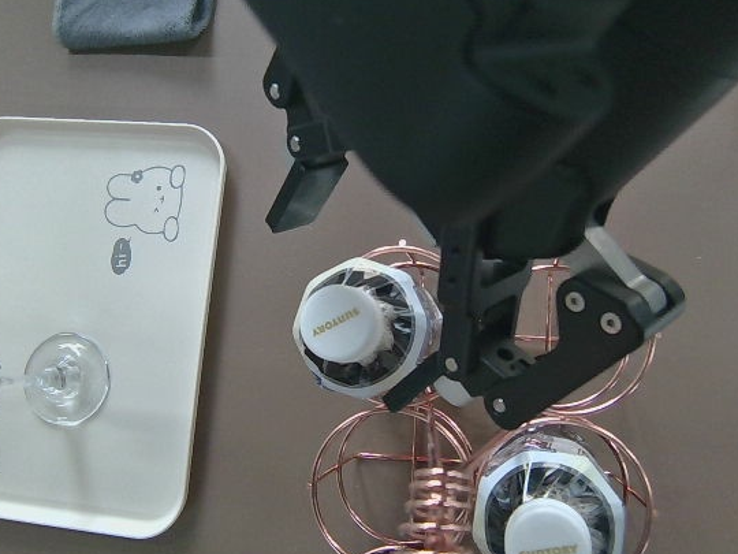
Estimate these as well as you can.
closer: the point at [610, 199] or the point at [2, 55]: the point at [610, 199]
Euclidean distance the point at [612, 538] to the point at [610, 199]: 188mm
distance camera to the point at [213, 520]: 457mm
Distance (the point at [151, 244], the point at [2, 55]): 215mm
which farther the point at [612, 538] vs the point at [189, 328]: the point at [189, 328]
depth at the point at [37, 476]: 478mm
